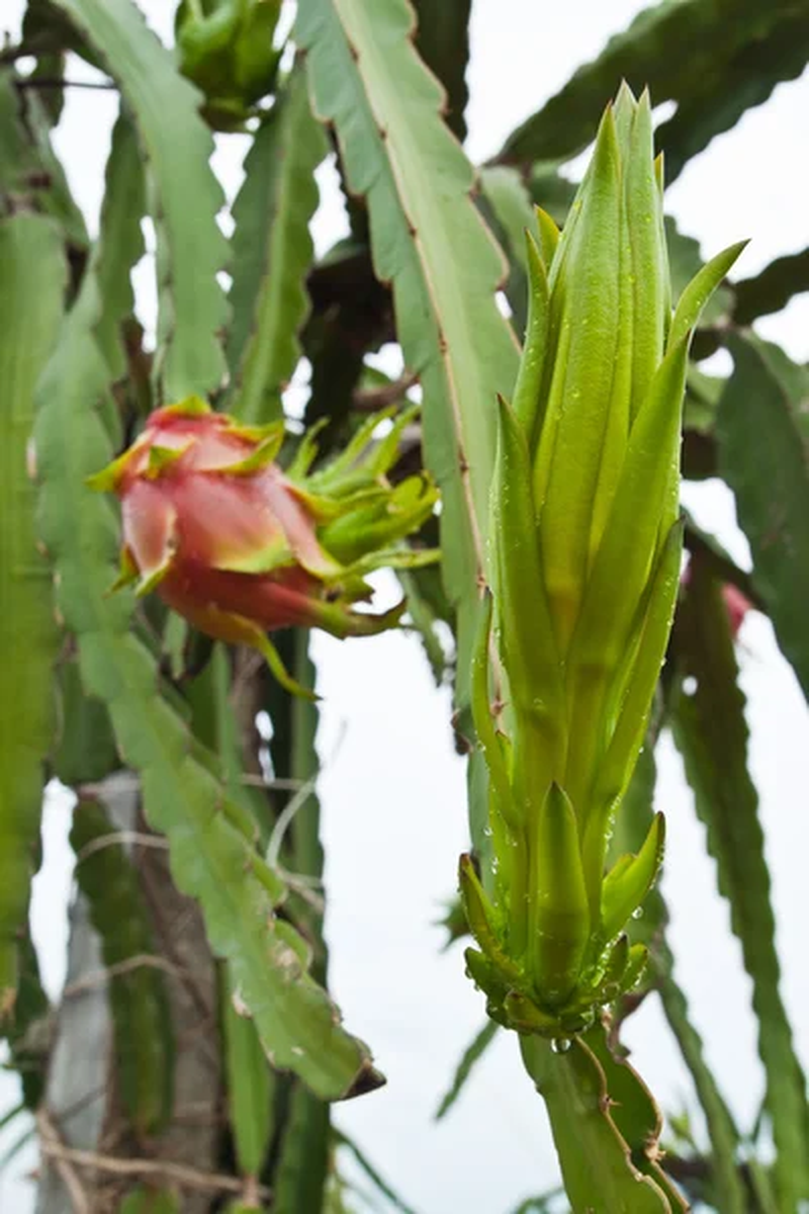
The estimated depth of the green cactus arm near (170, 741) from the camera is 1.02 m.
